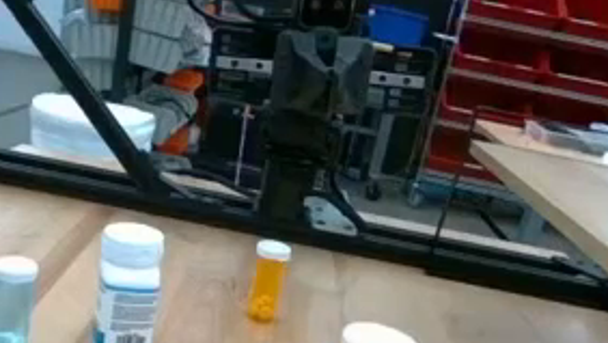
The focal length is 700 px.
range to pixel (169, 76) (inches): 117.1
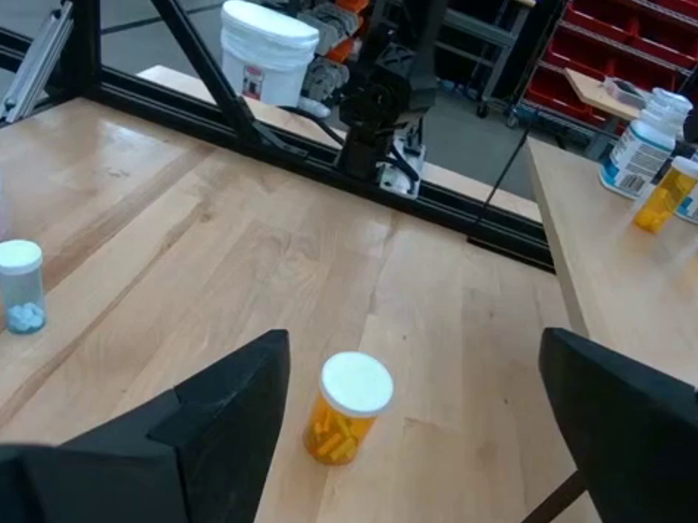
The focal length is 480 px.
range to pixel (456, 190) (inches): 27.1
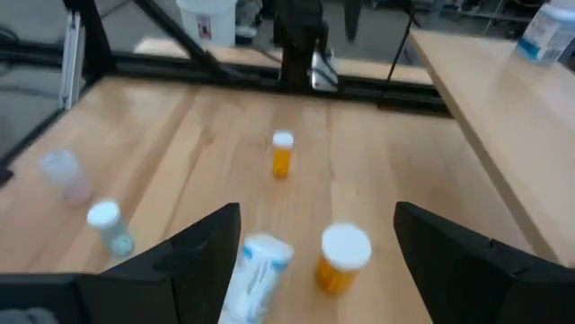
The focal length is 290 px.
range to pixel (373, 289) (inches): 11.7
